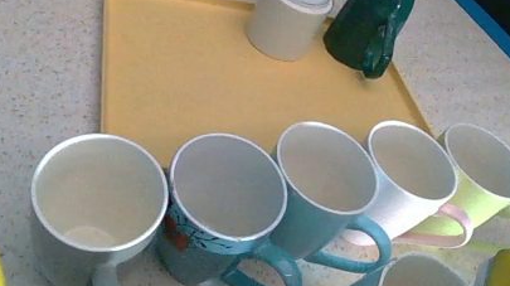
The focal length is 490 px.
If this photo were rotated 90 degrees counterclockwise, would the grey mug at (98,208) end up above or below the light blue mug at (326,177)?
Below
If a perception system reported the lime-green mug at (486,170)'s side relative to the gripper in the camera view without error, which side would it report, right or left?
Right
Which of the pink-handled mug at (413,170) or the dark blue mug at (224,208) does not have the other one to its left, from the camera's view?
The dark blue mug
To set a sponge in the opposite half of the image from the pink-handled mug at (413,170), should the robot put it in the left or right half?
Left
To set a sponge in the same half of the image as the lime-green mug at (486,170), should the robot put it in the right or left half?
Right
After the light blue mug at (326,177) and the dark blue mug at (224,208) trade places, the light blue mug at (326,177) ends up on which side of where it started in the image, right or left?
Left
